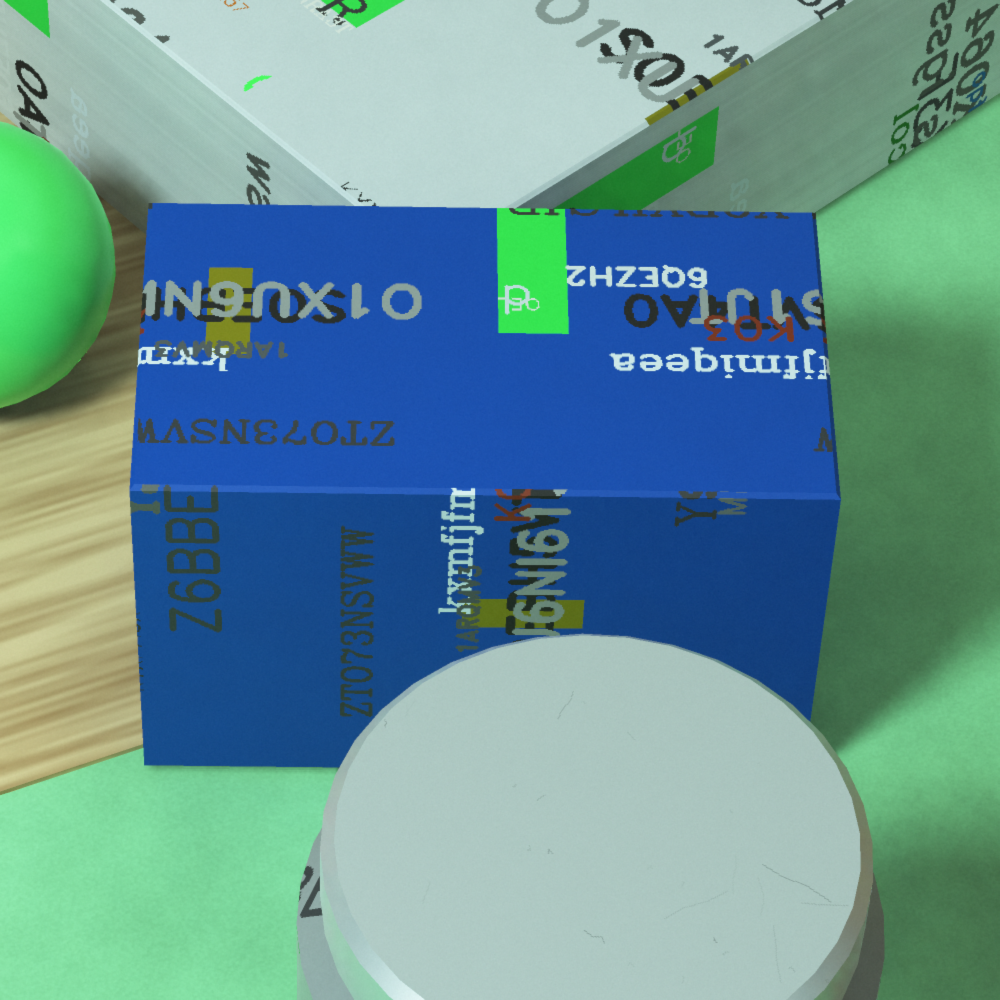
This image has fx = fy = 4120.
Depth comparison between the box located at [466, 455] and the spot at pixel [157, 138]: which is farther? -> spot at pixel [157, 138]
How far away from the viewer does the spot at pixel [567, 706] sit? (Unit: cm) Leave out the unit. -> 61.0
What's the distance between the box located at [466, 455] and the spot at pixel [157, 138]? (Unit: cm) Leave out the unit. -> 14.6
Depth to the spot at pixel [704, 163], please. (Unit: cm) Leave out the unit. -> 81.2
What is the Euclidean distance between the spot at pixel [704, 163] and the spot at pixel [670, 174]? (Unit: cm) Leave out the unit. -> 1.0
